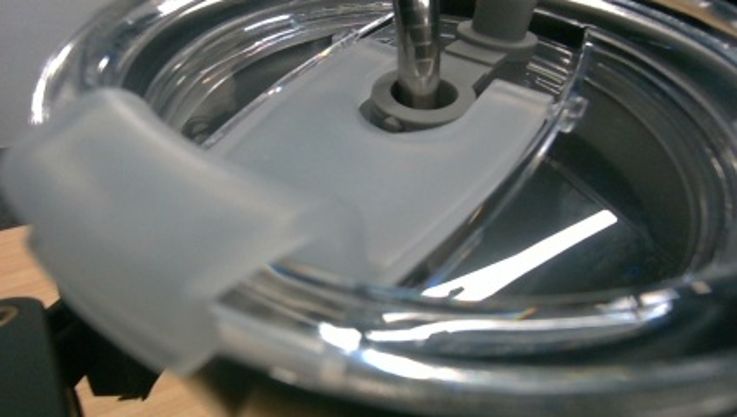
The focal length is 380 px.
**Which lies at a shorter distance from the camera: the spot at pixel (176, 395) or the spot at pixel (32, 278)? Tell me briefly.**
The spot at pixel (176, 395) is closer to the camera.

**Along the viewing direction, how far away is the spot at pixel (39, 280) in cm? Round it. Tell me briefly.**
Around 35cm.

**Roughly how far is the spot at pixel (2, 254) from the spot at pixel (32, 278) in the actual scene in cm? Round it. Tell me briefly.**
Straight line: 5cm.

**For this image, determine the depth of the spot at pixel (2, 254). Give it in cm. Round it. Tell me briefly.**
Roughly 37cm from the viewpoint.

